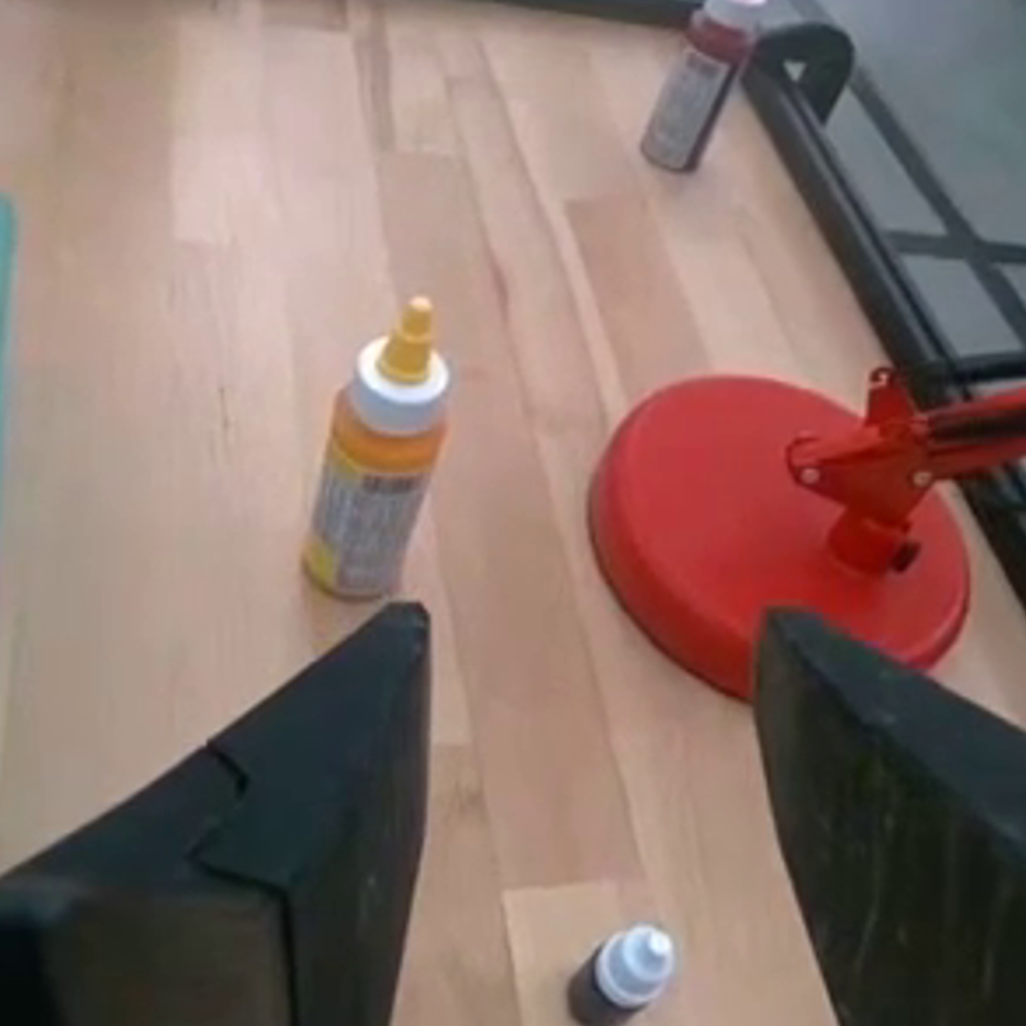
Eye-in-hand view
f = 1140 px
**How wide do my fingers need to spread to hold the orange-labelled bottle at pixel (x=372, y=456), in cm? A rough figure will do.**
3 cm

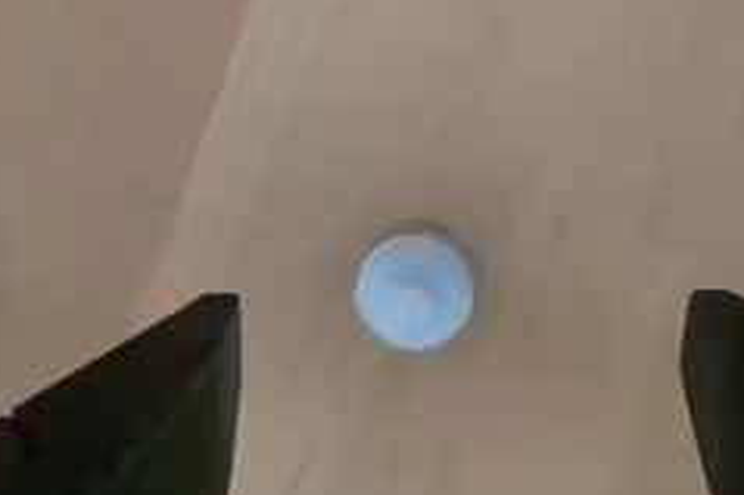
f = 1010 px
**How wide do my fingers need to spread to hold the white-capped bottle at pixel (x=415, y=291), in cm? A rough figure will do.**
2 cm

